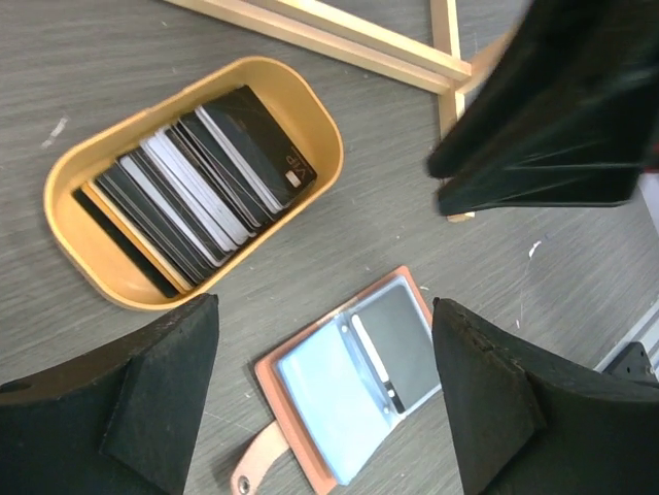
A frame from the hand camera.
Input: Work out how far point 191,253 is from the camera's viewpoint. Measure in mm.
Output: 272 millimetres
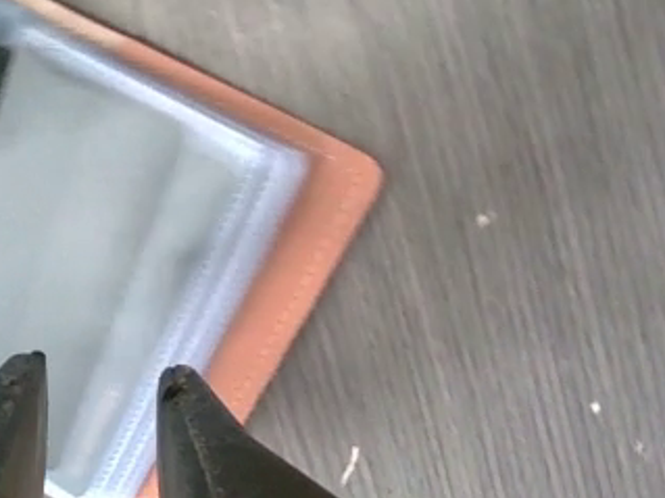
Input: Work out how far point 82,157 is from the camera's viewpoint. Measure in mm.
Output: 174 millimetres
